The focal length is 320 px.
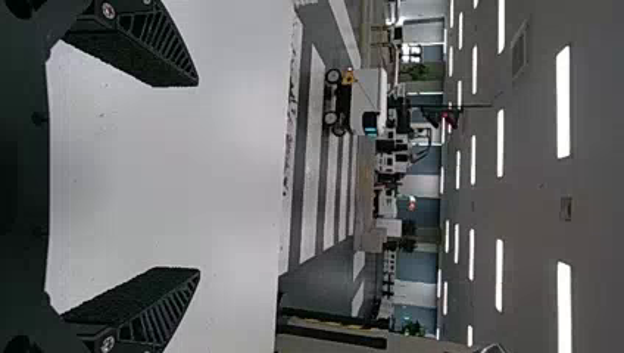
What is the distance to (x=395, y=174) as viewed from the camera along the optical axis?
32.720ft

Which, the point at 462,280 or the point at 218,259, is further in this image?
the point at 462,280

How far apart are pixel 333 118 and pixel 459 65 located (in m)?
8.198

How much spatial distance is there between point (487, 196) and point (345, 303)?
12.260ft

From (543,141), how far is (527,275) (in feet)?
6.200

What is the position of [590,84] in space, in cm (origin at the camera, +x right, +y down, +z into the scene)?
(268.4, -88.9, 310.6)

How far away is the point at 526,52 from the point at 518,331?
4.171m

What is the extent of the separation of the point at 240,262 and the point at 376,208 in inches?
365.63

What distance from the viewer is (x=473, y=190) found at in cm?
810.0

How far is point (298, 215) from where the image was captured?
3040 mm

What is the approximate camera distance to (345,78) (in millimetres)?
3787

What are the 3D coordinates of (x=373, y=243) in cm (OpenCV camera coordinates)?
(115.5, 141.0, 659.0)

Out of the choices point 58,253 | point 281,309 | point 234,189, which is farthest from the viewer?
point 281,309

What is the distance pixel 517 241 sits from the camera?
16.149 ft

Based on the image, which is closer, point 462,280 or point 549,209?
point 549,209

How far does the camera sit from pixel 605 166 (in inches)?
111.14

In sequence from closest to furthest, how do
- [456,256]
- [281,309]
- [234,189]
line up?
[234,189] < [281,309] < [456,256]

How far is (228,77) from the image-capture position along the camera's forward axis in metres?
0.423

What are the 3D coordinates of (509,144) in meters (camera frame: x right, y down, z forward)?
(3.323, -0.522, 5.472)

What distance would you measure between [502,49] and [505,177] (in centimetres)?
245.2

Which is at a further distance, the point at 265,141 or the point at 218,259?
the point at 265,141

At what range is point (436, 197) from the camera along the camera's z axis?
38.806 feet

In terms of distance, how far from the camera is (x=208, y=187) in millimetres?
383
